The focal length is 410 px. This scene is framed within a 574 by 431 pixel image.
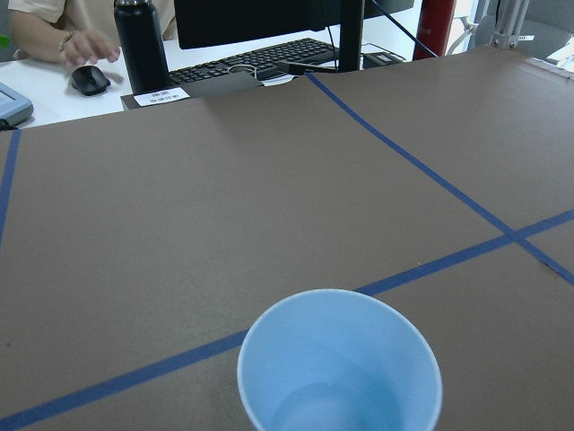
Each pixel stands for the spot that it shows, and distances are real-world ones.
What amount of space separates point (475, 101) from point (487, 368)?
0.429 metres

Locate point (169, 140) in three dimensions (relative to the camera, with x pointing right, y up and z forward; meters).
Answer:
(-0.140, 0.087, 0.489)

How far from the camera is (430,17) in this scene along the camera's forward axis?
785 mm

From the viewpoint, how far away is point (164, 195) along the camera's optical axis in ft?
1.313

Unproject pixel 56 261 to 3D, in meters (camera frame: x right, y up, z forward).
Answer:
(-0.183, -0.038, 0.328)

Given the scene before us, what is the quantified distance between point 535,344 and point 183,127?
0.429 meters

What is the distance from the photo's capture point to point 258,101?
57.6cm

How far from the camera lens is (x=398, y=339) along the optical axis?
0.586 ft

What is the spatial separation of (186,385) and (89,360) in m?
0.066

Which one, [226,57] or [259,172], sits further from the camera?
[226,57]

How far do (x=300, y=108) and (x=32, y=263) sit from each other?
1.202 ft

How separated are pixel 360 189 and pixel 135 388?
259 millimetres

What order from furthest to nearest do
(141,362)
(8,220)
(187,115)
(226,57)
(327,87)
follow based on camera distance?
1. (226,57)
2. (327,87)
3. (187,115)
4. (8,220)
5. (141,362)

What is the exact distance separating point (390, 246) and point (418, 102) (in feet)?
1.012

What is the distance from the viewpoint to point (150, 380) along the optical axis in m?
0.246

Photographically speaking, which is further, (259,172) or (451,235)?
(259,172)

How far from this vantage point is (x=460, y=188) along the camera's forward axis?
0.405 meters

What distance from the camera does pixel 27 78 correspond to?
94.4 cm

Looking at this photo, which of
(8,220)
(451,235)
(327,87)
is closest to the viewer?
(451,235)

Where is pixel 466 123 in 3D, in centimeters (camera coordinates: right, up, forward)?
(22.5, 11.3, 51.8)

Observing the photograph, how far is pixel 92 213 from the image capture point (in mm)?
378

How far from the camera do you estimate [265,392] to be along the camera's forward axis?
198 mm

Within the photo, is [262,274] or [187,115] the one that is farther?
[187,115]
